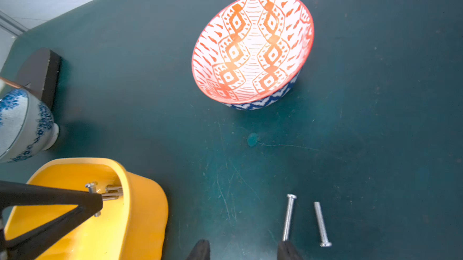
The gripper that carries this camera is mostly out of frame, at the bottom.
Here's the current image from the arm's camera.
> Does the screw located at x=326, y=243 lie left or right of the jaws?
For alignment with the screw located at x=326, y=243, the direction of travel is right.
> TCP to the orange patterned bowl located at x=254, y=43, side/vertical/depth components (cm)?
I can touch the orange patterned bowl with my fingertips by moving 1.7 cm right, 10.0 cm up and 18.2 cm forward.
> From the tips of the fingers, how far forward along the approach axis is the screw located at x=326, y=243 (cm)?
The approach depth from the fingertips to the screw located at x=326, y=243 is about 3.7 cm.
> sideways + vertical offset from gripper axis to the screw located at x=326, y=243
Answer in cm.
To center the screw located at x=326, y=243 on the tool axis, the gripper moves 7.2 cm right and 4.0 cm down.
